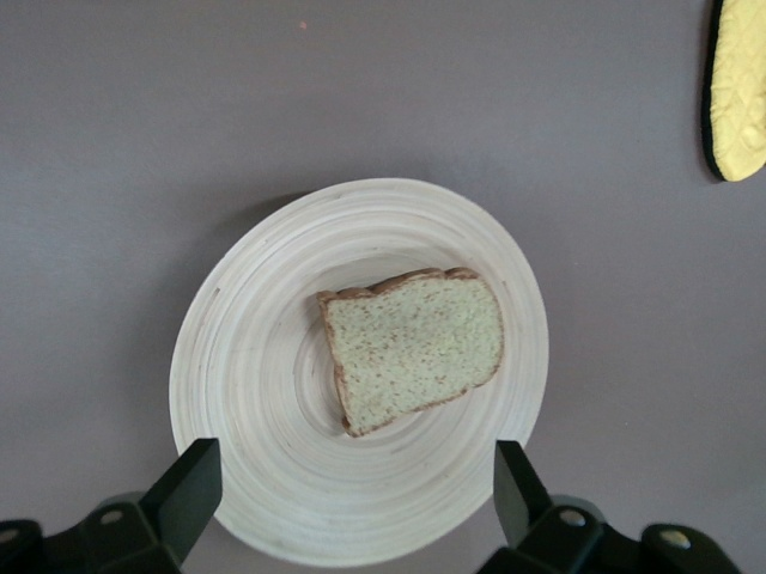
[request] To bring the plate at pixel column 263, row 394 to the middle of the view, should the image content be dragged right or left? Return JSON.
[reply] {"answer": "right"}
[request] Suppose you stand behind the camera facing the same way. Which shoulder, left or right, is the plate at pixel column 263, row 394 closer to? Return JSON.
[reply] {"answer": "left"}
